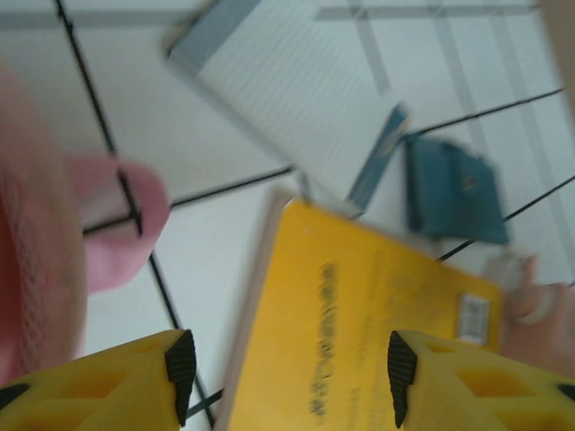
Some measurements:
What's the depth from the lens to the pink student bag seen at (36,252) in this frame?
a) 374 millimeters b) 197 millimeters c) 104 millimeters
c
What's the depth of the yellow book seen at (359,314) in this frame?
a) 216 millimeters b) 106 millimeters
a
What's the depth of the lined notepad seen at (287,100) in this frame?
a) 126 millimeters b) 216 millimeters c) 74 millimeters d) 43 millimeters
b
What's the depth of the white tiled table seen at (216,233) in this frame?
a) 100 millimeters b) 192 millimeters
b
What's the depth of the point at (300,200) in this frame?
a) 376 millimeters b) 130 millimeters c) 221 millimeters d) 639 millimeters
c
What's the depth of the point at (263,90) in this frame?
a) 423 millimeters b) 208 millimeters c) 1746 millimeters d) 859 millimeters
b
